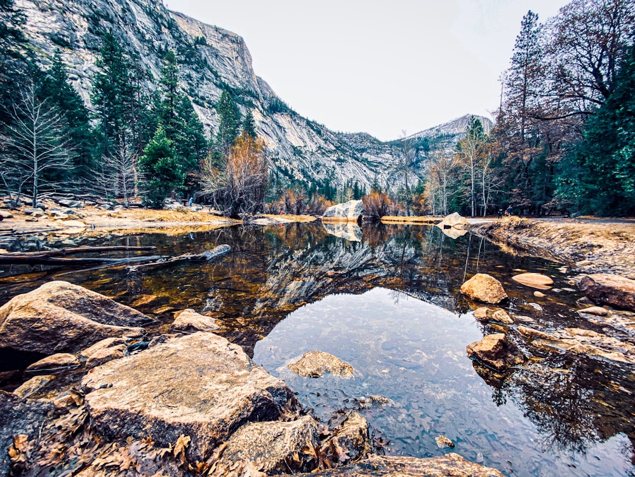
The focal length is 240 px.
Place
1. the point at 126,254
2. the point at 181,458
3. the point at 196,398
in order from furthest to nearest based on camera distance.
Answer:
1. the point at 126,254
2. the point at 196,398
3. the point at 181,458

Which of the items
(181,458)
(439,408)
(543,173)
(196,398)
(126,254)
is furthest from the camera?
(543,173)

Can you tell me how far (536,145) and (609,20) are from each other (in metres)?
17.8

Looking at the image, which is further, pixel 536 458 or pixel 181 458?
pixel 536 458

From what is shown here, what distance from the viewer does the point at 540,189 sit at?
29.3 m

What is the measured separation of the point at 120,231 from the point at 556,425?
24061mm

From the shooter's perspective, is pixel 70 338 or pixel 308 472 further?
pixel 70 338

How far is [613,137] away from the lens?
14.7 metres

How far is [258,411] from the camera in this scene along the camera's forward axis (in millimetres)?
2244

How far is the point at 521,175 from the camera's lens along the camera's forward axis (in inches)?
1226

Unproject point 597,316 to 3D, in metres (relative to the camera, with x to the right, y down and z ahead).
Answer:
(6.09, 1.69, 5.26)

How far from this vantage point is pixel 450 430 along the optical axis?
2.70 meters

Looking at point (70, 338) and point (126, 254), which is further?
point (126, 254)

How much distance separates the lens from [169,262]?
31.0ft

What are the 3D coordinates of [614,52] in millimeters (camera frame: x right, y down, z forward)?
(18863, -11802, 15352)

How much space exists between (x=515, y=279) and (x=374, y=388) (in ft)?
24.5

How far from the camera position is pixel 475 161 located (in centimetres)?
3825

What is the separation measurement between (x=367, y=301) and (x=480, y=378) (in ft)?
11.1

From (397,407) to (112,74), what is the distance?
49.2 meters

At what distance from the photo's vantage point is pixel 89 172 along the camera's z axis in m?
30.0

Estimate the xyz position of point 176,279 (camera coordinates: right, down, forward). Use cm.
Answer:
(-447, 130, 768)

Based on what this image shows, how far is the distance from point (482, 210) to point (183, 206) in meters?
48.6

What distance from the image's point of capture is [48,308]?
3.69 meters
